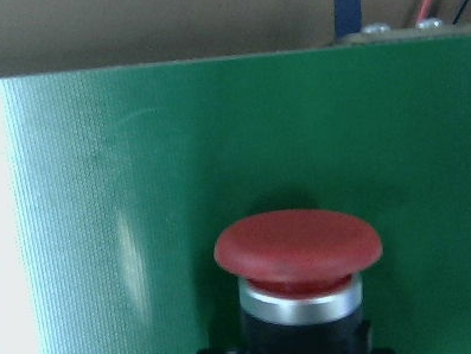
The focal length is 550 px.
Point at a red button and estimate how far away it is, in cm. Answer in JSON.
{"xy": [297, 253], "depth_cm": 12.9}
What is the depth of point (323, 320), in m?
0.131
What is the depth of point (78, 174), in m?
0.150
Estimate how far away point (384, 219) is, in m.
0.154
